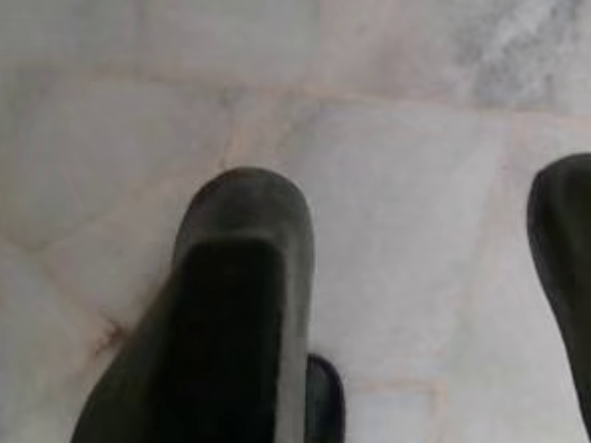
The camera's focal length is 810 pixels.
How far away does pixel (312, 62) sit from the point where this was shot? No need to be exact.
65 centimeters

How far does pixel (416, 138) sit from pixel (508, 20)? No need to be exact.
12 centimeters

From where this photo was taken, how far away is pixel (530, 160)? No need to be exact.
64 centimeters

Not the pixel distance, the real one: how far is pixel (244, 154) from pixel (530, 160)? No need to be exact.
23 centimeters

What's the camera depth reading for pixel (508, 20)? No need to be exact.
64 centimeters

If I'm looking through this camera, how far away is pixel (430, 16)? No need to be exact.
64 centimeters

